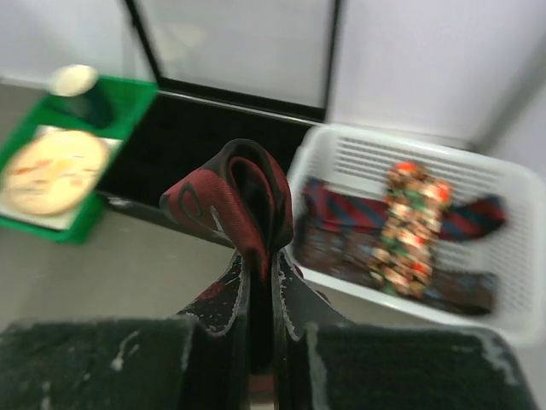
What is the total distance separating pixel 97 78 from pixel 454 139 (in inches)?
28.51

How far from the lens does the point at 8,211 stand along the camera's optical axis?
0.617m

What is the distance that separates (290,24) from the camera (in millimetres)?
488

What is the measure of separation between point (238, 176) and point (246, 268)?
32 mm

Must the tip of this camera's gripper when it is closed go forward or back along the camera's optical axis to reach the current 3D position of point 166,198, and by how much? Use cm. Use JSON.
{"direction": "back", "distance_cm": 2.0}

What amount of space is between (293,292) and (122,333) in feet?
0.213

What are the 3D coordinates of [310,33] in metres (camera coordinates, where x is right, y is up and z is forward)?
(0.056, 0.257, 0.491)

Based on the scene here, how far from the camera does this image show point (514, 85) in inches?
21.24

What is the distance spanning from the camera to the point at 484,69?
0.529 metres

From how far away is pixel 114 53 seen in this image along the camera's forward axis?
68.7cm

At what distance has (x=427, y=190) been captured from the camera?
526 mm

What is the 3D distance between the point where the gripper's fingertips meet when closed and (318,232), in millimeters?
417

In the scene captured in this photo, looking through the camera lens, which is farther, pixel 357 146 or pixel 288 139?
pixel 288 139

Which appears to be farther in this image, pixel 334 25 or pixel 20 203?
pixel 20 203

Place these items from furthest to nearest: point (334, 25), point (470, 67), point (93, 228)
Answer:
point (93, 228), point (470, 67), point (334, 25)

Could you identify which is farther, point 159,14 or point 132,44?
point 132,44

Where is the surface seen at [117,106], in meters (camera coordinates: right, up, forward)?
(-0.349, 0.227, 0.744)

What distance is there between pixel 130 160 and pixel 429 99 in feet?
1.818

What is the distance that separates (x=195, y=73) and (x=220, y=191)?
1.925 ft

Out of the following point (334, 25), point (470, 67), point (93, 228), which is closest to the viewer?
point (334, 25)

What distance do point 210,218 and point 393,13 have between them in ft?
1.672

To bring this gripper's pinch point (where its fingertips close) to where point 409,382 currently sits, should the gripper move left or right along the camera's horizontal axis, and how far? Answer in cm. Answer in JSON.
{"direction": "right", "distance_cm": 1.6}

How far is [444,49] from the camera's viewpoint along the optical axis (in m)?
0.516

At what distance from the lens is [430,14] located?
47.7 cm

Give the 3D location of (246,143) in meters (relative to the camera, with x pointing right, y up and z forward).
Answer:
(-0.009, 0.023, 0.119)

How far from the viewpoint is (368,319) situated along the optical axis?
1.662ft

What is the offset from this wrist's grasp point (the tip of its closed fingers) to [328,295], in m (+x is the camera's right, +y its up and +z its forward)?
(0.092, -0.118, 0.380)
